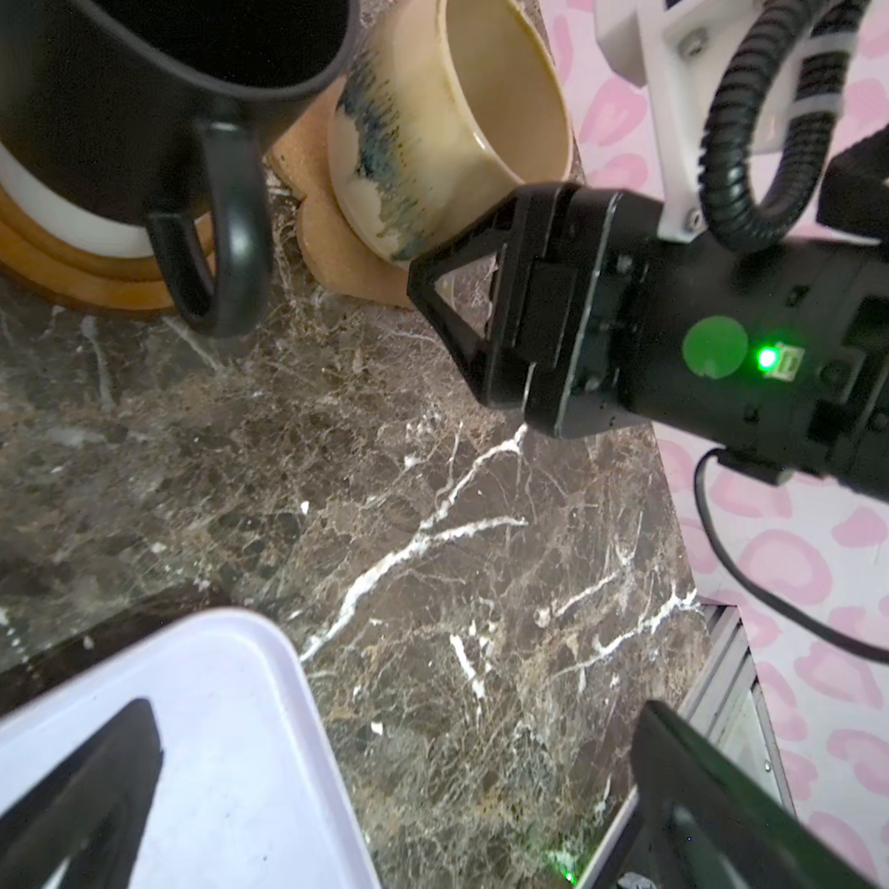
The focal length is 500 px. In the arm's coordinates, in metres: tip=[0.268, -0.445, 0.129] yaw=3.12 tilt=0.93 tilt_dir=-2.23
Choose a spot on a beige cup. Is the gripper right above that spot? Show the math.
Beige cup: pixel (451, 124)
Going straight down, the gripper lands at: (188, 657)
Gap right in the picture ≈ 0.048 m
Gap up in the picture ≈ 0.175 m
Picture right, in the arm's axes = (cos(yaw), sin(yaw)) = (cos(3.12), sin(3.12)) = (-1.000, 0.022)
Picture up, in the arm's axes = (-sin(yaw), cos(yaw)) = (-0.022, -1.000)
Move = gap right * picture right + gap up * picture up = 0.048 * (-1.000, 0.022) + 0.175 * (-0.022, -1.000) = (-0.052, -0.174) m
New position = tip + move = (0.268, -0.445) + (-0.052, -0.174) = (0.216, -0.619) m
Distance to move = sqrt((-0.052)^2 + (-0.174)^2) = 0.182 m
Lined up (within 0.02 m)? 0.182 >= 0.02, so no
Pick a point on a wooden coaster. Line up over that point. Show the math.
Wooden coaster: pixel (343, 264)
Going straight down, the gripper lands at: (188, 657)
Gap right in the picture ≈ 0.056 m
Gap up in the picture ≈ 0.165 m
Picture right, in the arm's axes = (cos(yaw), sin(yaw)) = (cos(3.12), sin(3.12)) = (-1.000, 0.022)
Picture up, in the arm's axes = (-sin(yaw), cos(yaw)) = (-0.022, -1.000)
Move = gap right * picture right + gap up * picture up = 0.056 * (-1.000, 0.022) + 0.165 * (-0.022, -1.000) = (-0.060, -0.164) m
New position = tip + move = (0.268, -0.445) + (-0.060, -0.164) = (0.208, -0.609) m
Distance to move = sqrt((-0.060)^2 + (-0.164)^2) = 0.175 m
Lined up to begin with (within 0.02 m)? 0.175 >= 0.02, so no
